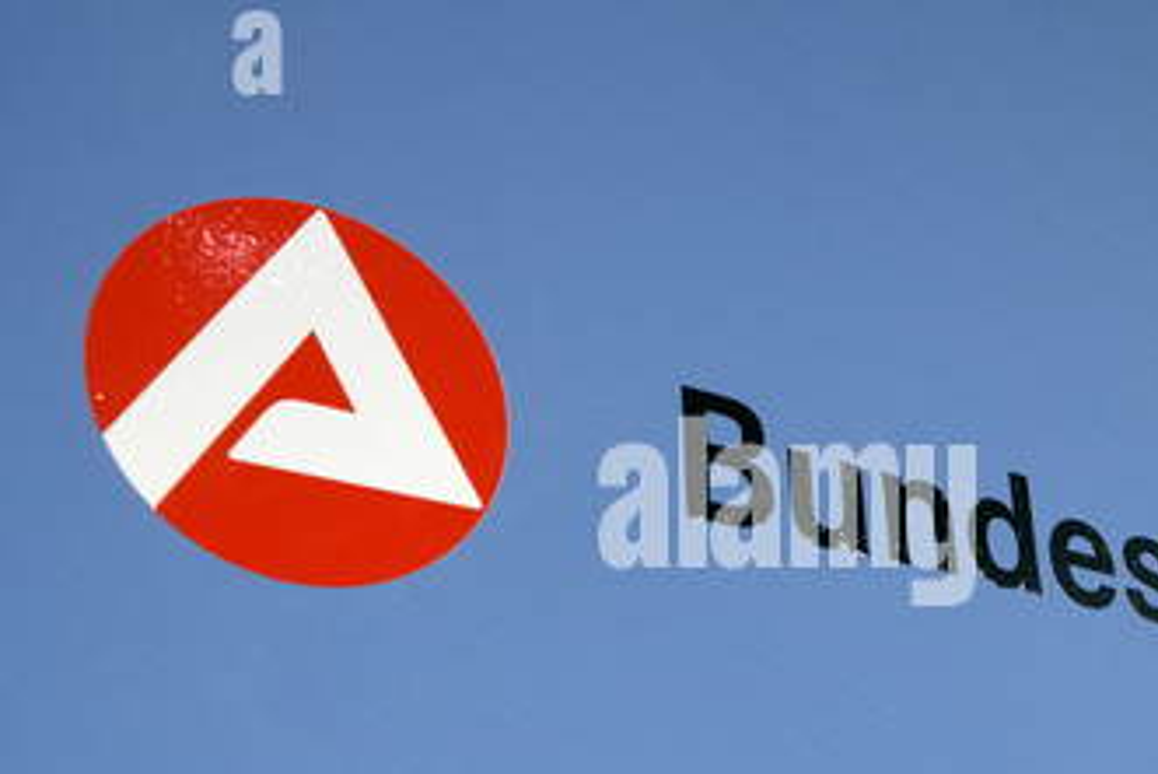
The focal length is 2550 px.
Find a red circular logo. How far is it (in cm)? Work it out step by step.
Location: (295, 394)
Edges: (110, 271), (481, 513)
Size in pixels = sqrt((481 - 110)^2 + (513 - 271)^2) = 443 px
Physical size ≈ 29.0 cm
Depth = focal length * physical size / size in pixels = 2550 * 29.0 / 443 = 166.9 cm
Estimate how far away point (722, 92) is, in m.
1.835
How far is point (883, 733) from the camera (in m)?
1.814
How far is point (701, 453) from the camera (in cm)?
178.6
